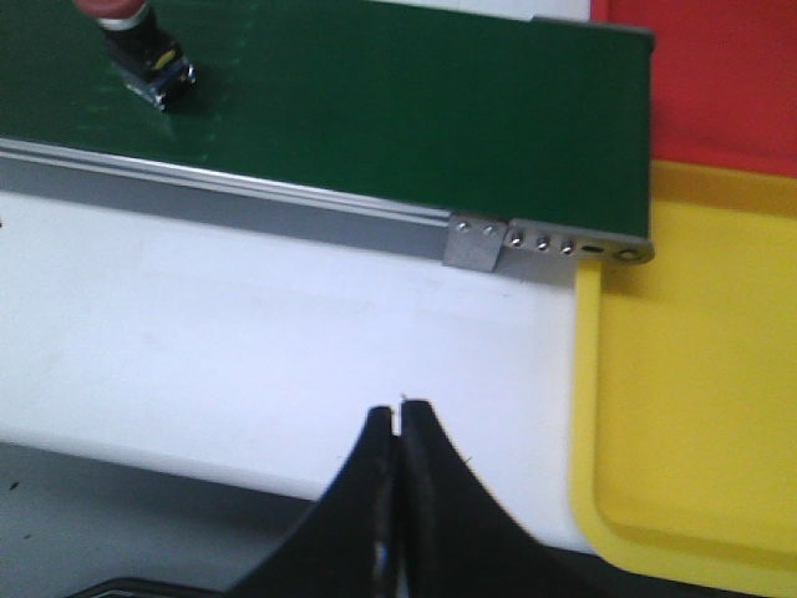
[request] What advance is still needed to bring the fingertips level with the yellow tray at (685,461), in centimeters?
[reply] 19.5 cm.
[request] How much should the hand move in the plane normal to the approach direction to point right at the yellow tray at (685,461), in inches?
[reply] Move 6.3 in to the right and 5.7 in down.
